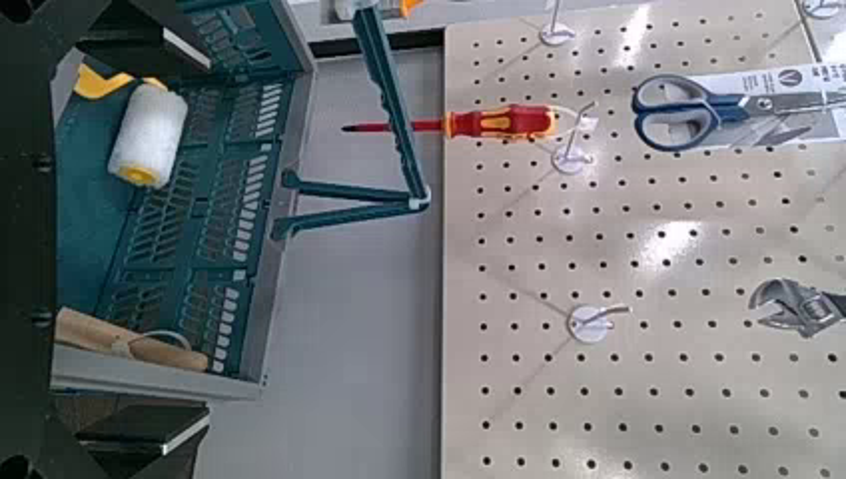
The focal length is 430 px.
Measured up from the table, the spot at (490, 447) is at 2.7 cm.
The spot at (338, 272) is 0.0 cm above the table.
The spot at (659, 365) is 2.6 cm above the table.
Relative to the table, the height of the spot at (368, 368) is 0.0 cm.
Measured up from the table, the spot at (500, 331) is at 2.8 cm.
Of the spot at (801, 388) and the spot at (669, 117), the spot at (801, 388) is lower.
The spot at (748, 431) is 2.4 cm above the table.
